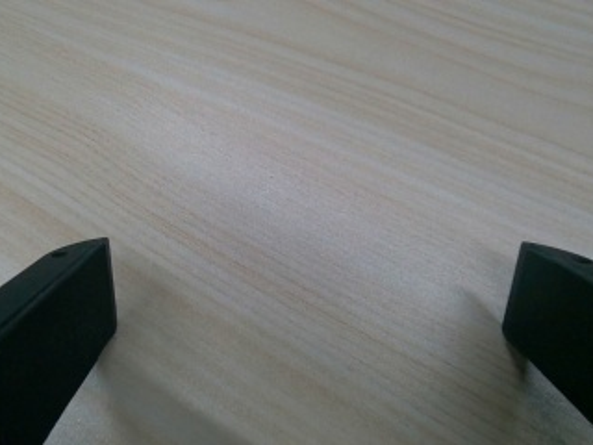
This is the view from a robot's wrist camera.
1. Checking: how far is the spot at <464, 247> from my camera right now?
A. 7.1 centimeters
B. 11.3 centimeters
B
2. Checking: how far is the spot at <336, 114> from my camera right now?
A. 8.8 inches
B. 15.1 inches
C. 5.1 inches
C
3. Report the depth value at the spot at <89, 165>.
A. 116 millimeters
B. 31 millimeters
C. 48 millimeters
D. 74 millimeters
A
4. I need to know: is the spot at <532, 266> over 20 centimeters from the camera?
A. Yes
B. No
B
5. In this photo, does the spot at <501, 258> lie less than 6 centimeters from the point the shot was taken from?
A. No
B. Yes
A
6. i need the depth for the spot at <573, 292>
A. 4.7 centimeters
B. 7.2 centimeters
B
